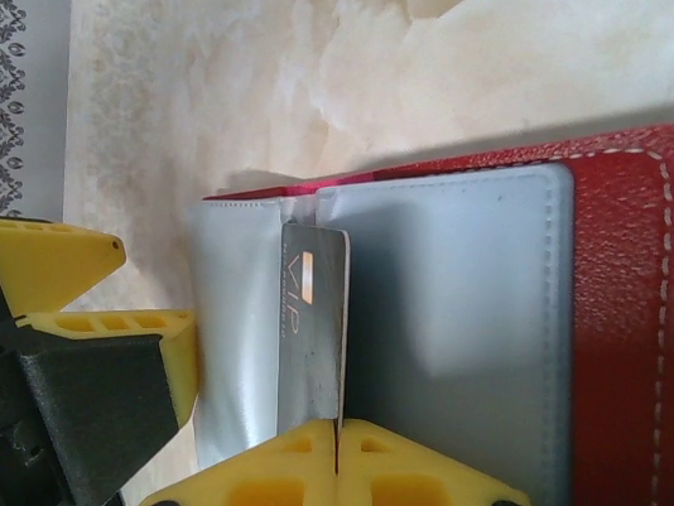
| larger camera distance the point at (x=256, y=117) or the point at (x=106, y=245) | The point at (x=106, y=245). |
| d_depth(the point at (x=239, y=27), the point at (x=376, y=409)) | 7 cm. |
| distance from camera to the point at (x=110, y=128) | 34 cm. |
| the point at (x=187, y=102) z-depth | 21 cm. |
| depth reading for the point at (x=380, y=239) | 10 cm. |
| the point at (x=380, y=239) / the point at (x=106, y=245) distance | 20 cm. |
